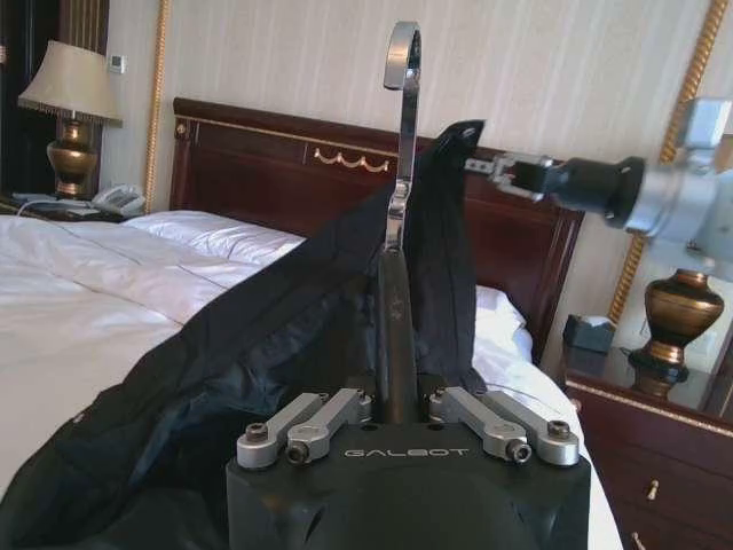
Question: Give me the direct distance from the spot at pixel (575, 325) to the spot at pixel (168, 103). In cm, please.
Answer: 219 centimeters

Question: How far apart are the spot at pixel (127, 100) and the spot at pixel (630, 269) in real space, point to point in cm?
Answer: 257 centimeters

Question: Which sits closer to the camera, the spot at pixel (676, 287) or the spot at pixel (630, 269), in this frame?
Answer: The spot at pixel (676, 287)

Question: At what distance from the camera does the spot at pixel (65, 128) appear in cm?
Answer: 226 centimeters

